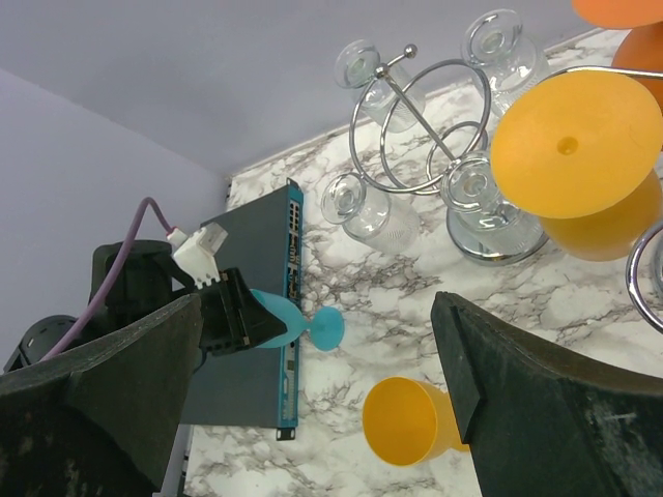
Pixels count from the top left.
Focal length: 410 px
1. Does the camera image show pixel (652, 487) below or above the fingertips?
below
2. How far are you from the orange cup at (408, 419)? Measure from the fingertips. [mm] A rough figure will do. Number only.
344
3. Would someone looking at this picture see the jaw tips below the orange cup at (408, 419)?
no
